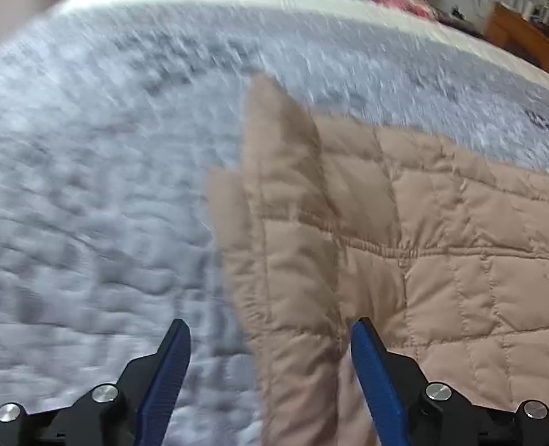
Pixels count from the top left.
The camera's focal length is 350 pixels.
Euclidean distance the bed at (x=42, y=217) to the tan quilted coat at (x=470, y=246) (cm) = 27
the tan quilted coat at (x=470, y=246) z-depth (cm) = 17
further back: the spot at pixel (x=55, y=57) or the bed at (x=42, y=217) = spot at pixel (x=55, y=57)
range to the spot at pixel (x=443, y=0) (cm) = 222
the spot at pixel (x=480, y=9) depth (cm) = 222
closest between the spot at pixel (x=162, y=227) and the spot at pixel (x=191, y=391) = spot at pixel (x=191, y=391)
camera range to the spot at pixel (x=50, y=210) (cm) = 20
depth reading for the spot at pixel (x=41, y=228) (cm) = 19
